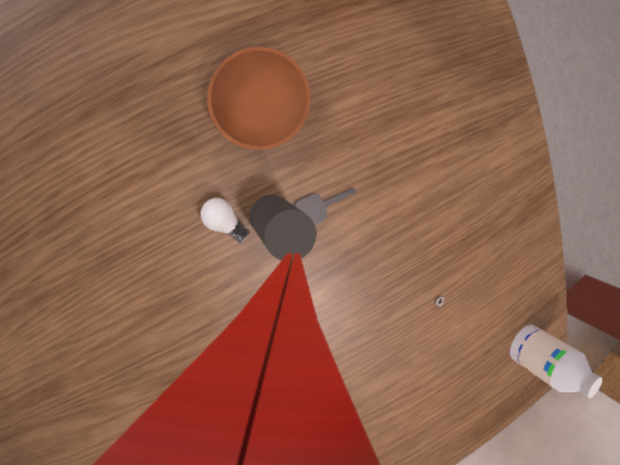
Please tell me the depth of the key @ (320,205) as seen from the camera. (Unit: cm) 34.7 cm or so.
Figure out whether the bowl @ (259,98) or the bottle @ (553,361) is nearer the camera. The bowl is closest.
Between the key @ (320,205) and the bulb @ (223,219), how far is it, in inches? 3.6 in
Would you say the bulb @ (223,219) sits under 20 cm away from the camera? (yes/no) No
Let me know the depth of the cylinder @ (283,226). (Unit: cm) Depth: 27.1 cm.
